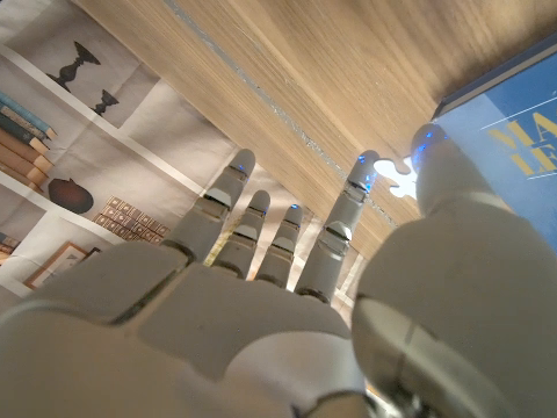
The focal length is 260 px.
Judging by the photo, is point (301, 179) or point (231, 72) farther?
point (301, 179)

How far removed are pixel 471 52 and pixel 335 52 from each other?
0.101 metres

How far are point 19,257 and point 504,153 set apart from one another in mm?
704

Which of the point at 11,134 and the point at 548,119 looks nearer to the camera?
the point at 548,119

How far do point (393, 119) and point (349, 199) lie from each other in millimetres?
133

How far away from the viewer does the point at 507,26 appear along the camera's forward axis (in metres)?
0.133

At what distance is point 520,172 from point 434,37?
10.4 cm

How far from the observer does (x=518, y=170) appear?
0.549 feet

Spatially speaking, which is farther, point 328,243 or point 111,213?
point 111,213

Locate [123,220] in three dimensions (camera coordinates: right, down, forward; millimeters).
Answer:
(-307, 22, 549)

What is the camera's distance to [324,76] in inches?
9.84

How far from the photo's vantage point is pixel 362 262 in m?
0.709

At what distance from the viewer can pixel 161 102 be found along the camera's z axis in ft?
1.840

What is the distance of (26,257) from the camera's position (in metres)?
0.501

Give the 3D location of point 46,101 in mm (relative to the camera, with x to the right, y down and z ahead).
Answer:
(-408, -175, 506)

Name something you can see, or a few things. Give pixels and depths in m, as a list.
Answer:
- notebook [552, 163]: 0.148 m

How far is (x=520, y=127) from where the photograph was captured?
14.5 centimetres

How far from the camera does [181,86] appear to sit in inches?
19.96
